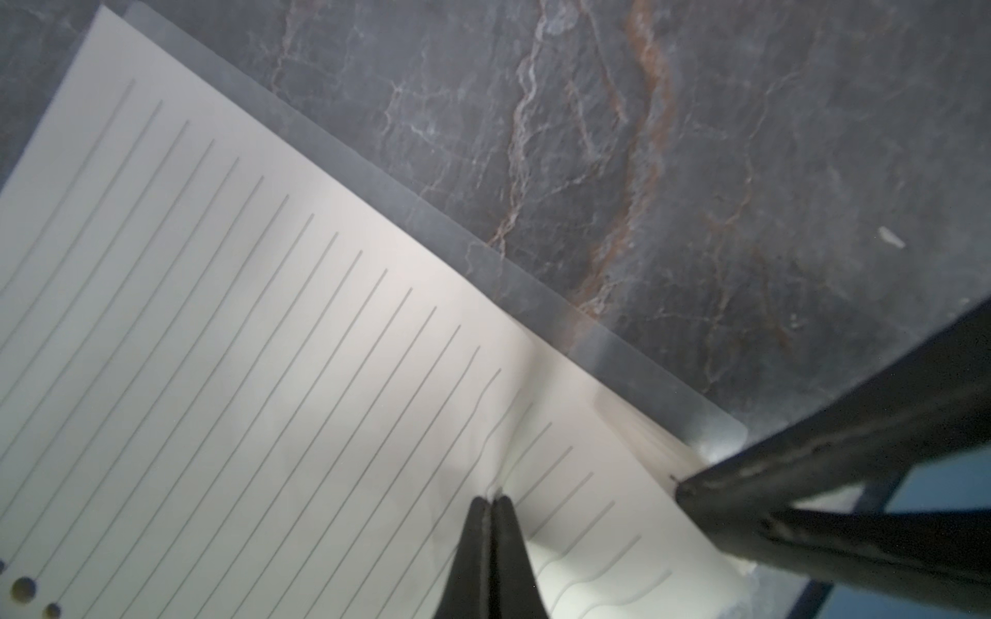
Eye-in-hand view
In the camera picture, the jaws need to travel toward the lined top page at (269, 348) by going up.
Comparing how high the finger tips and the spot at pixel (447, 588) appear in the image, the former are higher.
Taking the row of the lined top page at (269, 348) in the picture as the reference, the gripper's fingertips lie below it.
